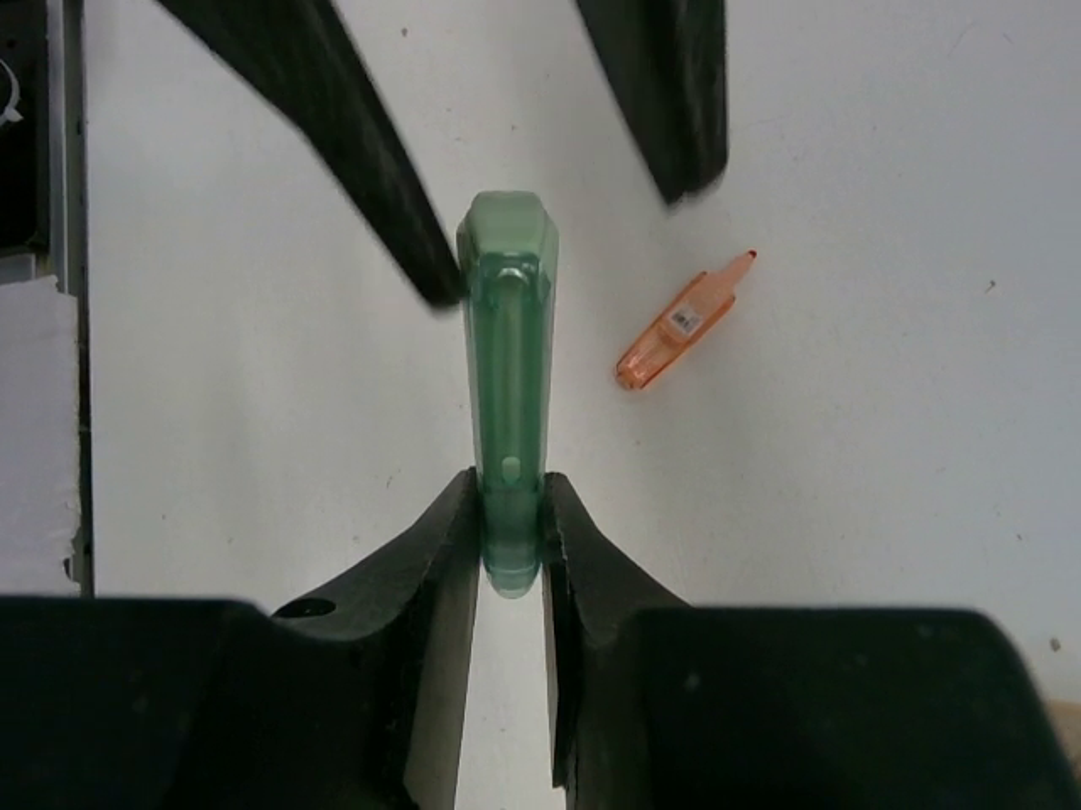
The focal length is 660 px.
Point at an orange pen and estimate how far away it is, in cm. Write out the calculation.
Location: (703, 302)
Edge pixels: (672, 302), (703, 333)
Apparent size = sqrt((703 - 672)^2 + (333 - 302)^2) = 44 px
Physical size ≈ 2.5 cm
Distance from the camera = focal length * physical size / apparent size = 660 * 2.5 / 44 = 37.5 cm
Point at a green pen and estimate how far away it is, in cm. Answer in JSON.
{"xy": [509, 237], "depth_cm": 8.8}
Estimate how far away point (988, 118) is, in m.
0.433
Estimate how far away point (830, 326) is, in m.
0.388
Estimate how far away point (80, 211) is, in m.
0.398
